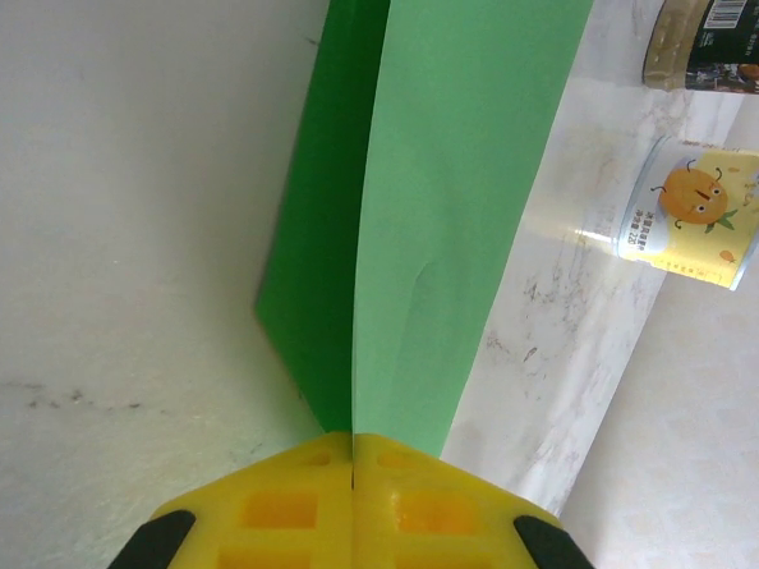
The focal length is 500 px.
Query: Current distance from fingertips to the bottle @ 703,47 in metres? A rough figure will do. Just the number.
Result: 0.21
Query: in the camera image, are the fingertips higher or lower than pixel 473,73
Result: lower
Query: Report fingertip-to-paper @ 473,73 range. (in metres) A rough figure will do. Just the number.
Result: 0.09
